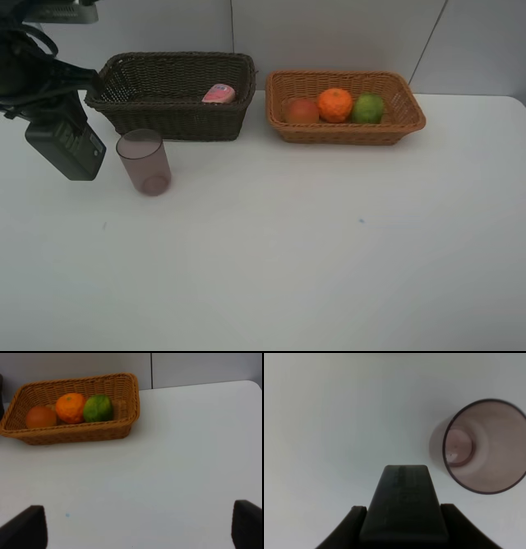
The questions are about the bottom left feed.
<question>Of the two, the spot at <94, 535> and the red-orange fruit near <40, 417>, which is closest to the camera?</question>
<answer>Should be the spot at <94, 535>.</answer>
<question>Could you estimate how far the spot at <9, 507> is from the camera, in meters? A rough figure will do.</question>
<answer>I'd estimate 0.45 meters.</answer>
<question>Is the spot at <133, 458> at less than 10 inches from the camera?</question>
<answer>No</answer>
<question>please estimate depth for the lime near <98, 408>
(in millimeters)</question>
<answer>Roughly 519 millimeters from the viewpoint.</answer>
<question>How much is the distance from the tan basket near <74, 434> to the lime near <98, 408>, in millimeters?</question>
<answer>About 75 millimeters apart.</answer>
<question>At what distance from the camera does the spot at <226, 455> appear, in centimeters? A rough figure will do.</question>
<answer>Maybe 48 centimeters.</answer>
